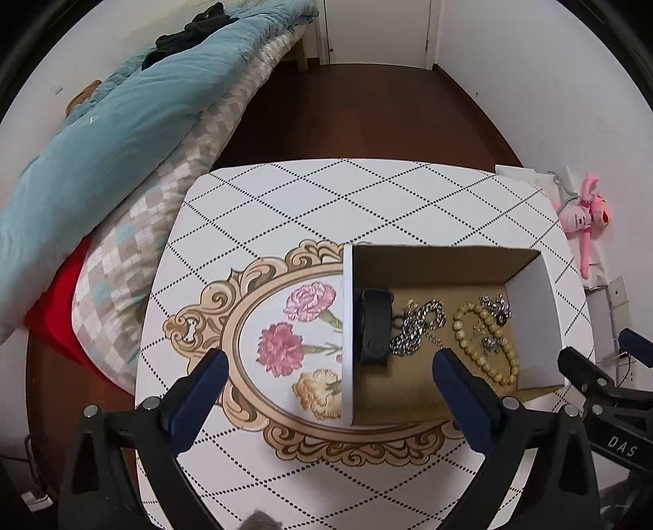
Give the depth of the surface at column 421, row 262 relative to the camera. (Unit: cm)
From the viewpoint of this photo, the surface at column 421, row 262 is 18.2 cm away.

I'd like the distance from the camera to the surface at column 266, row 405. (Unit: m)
The range from the camera to the surface at column 266, row 405 is 0.190 m.

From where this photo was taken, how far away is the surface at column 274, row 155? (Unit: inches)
The surface at column 274, row 155 has a depth from the camera of 37.8 in.

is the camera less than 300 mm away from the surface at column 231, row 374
yes

